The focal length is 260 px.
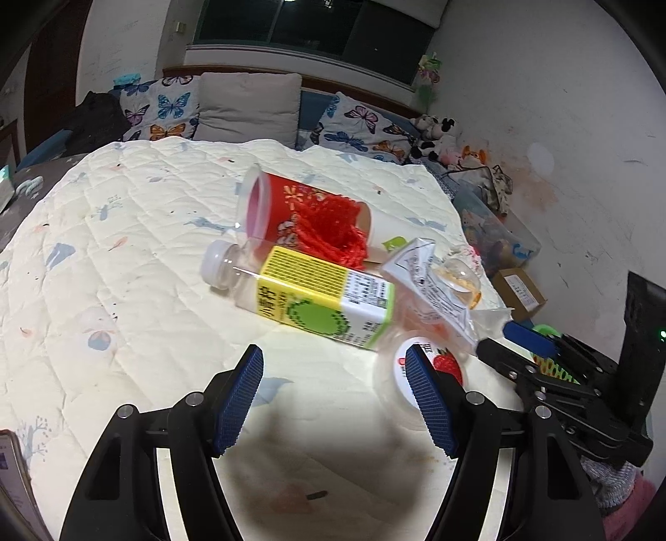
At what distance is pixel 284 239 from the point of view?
0.223m

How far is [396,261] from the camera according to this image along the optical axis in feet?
0.658

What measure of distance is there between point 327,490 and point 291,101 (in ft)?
5.114

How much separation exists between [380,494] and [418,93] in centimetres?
239.5

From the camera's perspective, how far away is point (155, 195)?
0.276 metres

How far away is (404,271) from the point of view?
0.197 meters

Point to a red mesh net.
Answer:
[333,229]

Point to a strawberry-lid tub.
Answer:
(446, 366)

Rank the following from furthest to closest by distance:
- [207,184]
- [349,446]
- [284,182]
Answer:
[207,184], [284,182], [349,446]

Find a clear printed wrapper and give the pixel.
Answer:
(433, 283)

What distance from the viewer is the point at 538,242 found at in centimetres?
87.8

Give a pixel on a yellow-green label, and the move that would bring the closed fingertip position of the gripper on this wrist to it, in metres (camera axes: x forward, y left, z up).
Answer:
(316, 300), offset (0.046, 0.010, 0.023)

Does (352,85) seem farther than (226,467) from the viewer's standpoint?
Yes

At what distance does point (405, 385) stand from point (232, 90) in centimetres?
153.8

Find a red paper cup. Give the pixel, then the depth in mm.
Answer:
(283, 204), 213 mm

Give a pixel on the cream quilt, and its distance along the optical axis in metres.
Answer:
(125, 258), 0.201 metres

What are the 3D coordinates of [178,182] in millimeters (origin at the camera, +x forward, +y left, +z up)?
(306, 225, 147)

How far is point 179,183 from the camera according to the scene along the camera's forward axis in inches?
12.05

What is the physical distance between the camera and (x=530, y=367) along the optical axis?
0.415ft

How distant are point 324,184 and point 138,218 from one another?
290 mm

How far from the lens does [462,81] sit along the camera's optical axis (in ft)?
3.978

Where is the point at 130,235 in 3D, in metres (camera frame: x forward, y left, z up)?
(0.223, 0.231, 0.055)

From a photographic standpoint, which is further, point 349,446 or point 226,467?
point 349,446
